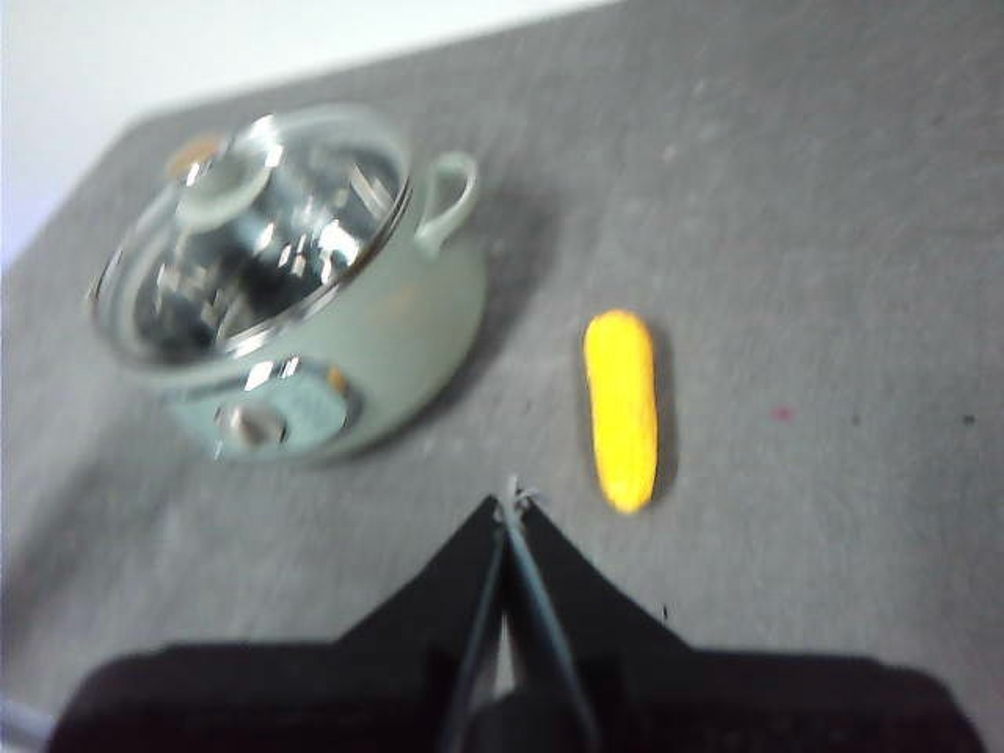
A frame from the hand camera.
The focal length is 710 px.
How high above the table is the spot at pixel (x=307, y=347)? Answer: 112 mm
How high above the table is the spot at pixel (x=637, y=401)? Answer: 32 mm
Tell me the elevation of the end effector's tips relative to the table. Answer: 253 mm
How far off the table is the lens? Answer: 368 mm
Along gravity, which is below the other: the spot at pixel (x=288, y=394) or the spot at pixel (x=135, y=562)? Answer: The spot at pixel (x=135, y=562)
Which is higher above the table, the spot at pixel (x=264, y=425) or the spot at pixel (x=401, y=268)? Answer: The spot at pixel (x=401, y=268)
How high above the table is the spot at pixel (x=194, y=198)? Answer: 170 mm
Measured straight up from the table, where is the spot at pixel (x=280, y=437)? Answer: 63 mm
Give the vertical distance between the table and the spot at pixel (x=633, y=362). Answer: 34 mm
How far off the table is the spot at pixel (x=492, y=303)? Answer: 0 mm
